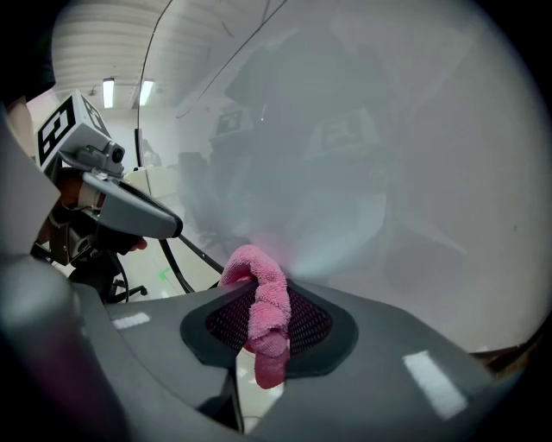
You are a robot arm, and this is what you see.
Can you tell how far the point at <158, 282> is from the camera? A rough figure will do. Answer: The camera is 98 cm from the point at <158, 282>.
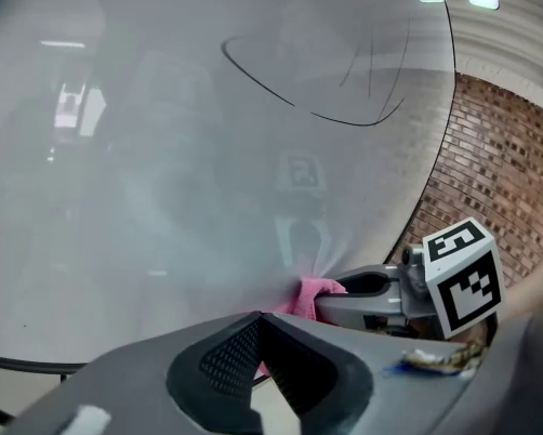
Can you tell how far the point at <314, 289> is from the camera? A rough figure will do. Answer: The camera is 18 cm from the point at <314, 289>.
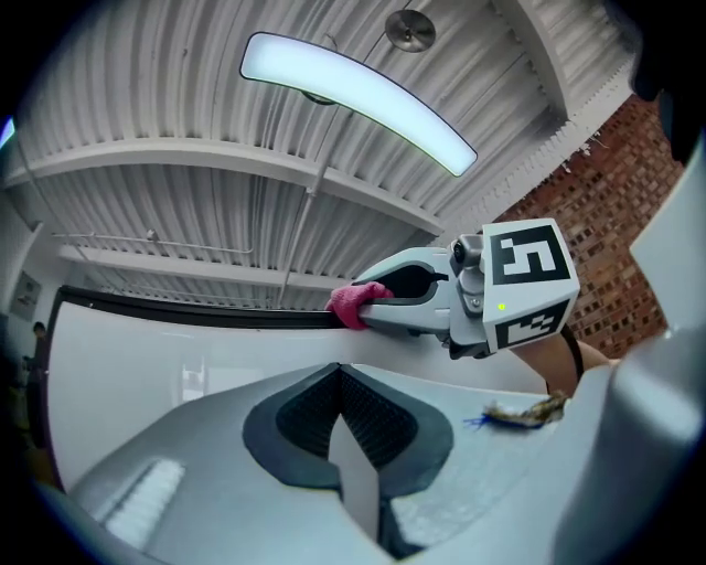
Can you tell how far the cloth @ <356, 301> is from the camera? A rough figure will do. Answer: The camera is 17 cm from the cloth @ <356, 301>.
